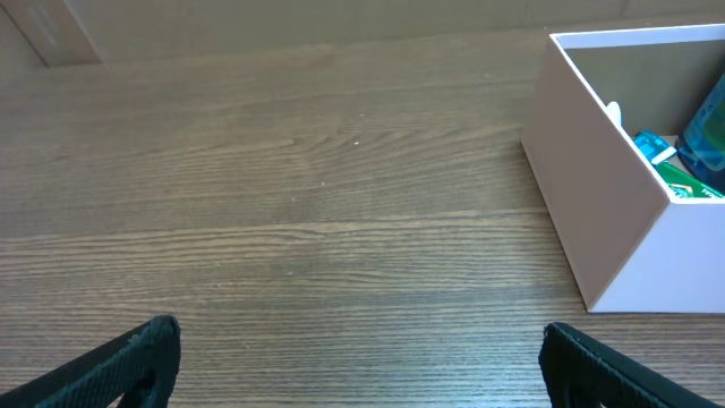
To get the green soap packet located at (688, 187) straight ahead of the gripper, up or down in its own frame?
down
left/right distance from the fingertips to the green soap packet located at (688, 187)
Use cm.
23.5 cm right
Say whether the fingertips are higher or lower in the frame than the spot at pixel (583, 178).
lower
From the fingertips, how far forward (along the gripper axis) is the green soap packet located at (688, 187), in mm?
173 mm
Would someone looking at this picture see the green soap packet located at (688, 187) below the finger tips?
no
